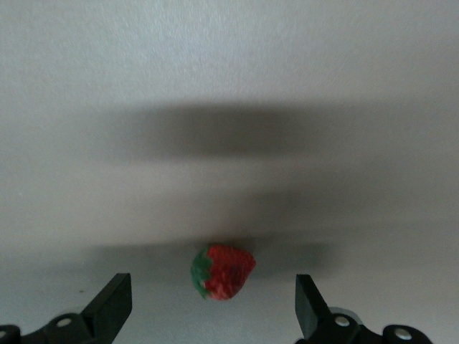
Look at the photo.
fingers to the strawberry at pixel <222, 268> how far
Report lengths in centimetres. 1.1
